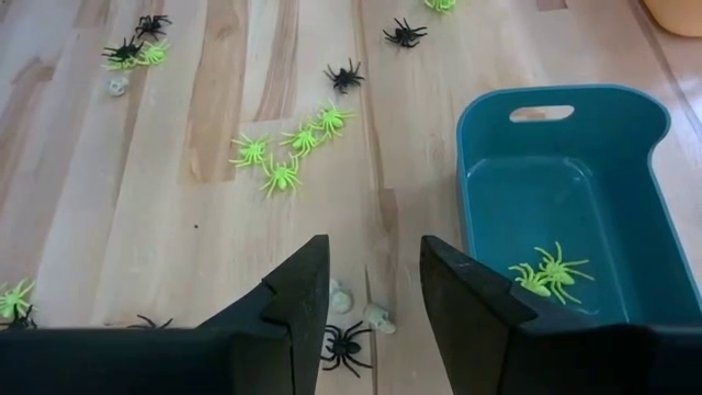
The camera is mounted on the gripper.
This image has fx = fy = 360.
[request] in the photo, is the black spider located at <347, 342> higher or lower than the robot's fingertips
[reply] lower
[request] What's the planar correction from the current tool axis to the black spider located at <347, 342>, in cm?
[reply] left by 1.2, down by 9.1
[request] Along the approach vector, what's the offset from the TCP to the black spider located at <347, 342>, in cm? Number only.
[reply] 6.1
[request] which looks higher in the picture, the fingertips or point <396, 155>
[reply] point <396, 155>
